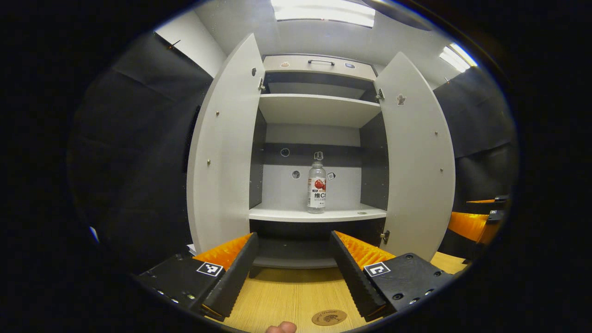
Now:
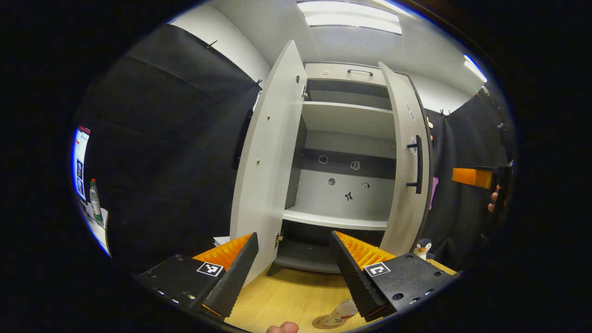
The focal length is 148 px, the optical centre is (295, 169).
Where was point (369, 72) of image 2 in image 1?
[331, 62]
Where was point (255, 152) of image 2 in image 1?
[203, 152]
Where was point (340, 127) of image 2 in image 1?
[300, 119]
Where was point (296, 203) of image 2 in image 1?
[262, 201]
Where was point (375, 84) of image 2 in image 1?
[337, 74]
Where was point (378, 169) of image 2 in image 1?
[343, 157]
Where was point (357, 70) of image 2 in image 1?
[318, 60]
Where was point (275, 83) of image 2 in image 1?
[227, 77]
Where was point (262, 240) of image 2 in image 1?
hidden
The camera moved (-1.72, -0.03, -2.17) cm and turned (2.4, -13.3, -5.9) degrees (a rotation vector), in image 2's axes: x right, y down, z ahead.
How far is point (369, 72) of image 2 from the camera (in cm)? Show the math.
Same point in image 1: (331, 62)
Lens distortion: too large to triangulate
Depth by eye ≈ 45.6 cm
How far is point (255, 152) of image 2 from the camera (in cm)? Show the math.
Same point in image 1: (203, 152)
Lens distortion: too large to triangulate
Depth by eye ≈ 23.2 cm
